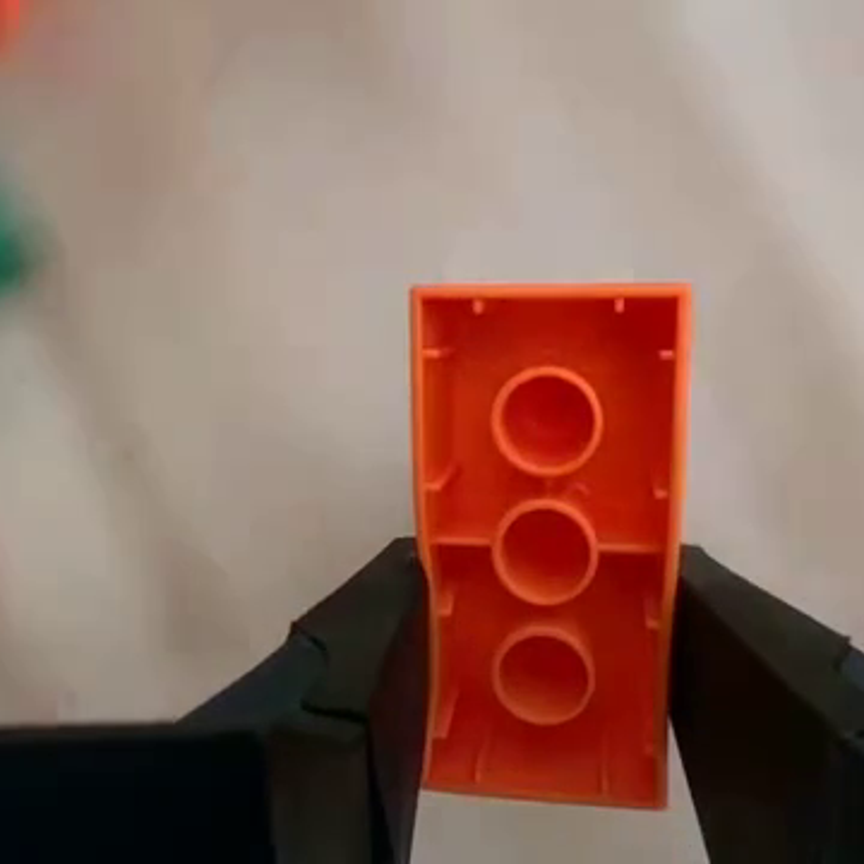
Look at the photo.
[request] need width of the orange brick
Give it in m. Just the number.
[reply] 0.030
[request] How far does the orange brick lie from the point of view of this shot (m)? Just the number.
[reply] 0.094
[request] The orange brick: how long (m)? Just the number.
[reply] 0.064
